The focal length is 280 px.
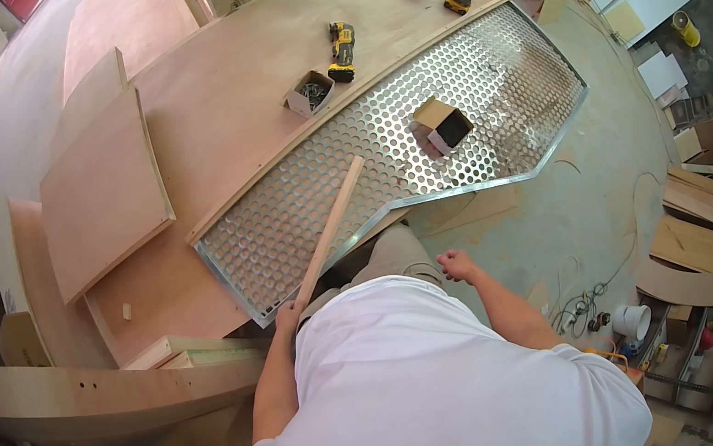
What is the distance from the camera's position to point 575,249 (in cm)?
155.5

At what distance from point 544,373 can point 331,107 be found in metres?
0.845

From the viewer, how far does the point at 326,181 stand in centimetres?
84.9

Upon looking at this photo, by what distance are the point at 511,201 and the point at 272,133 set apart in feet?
4.517

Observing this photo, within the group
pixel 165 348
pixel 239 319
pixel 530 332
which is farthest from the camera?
pixel 239 319

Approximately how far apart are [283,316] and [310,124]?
0.558 metres

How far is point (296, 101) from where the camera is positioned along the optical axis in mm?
772

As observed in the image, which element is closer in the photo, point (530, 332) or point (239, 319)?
point (530, 332)

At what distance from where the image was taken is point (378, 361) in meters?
0.284

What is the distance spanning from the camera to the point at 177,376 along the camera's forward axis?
44.3 cm

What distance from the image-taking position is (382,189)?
2.836ft

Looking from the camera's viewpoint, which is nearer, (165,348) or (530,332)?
(530,332)

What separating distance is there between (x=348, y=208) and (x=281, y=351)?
45.5cm

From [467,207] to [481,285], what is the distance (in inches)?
38.33

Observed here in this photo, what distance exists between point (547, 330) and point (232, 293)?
0.809 m

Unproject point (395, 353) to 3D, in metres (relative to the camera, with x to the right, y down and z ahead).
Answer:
(0.043, 0.145, 0.289)

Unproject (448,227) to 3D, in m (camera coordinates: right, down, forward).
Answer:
(0.489, 0.027, 1.461)

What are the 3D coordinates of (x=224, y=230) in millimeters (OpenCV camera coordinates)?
(-410, 26, 814)

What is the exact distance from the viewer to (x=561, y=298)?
1.529 m

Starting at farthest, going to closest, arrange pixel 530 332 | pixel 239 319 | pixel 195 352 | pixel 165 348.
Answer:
pixel 239 319
pixel 195 352
pixel 165 348
pixel 530 332

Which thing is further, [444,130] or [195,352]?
[444,130]

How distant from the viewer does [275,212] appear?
0.837 meters

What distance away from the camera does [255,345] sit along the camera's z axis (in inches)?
36.45
